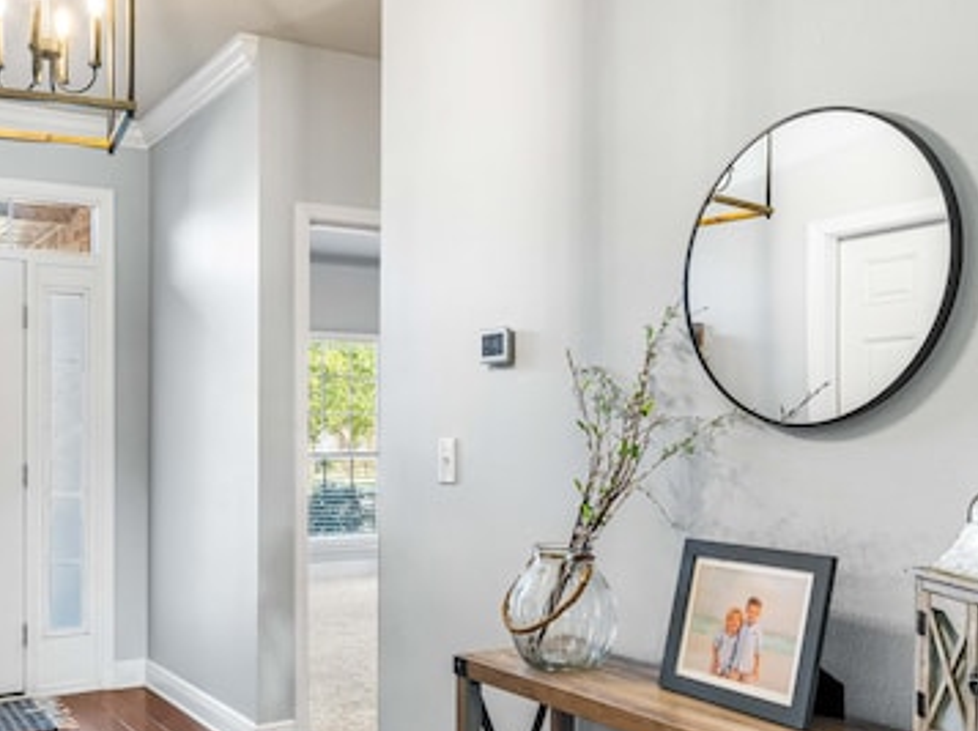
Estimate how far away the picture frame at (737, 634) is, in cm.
178.0
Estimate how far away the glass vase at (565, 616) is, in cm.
207.8
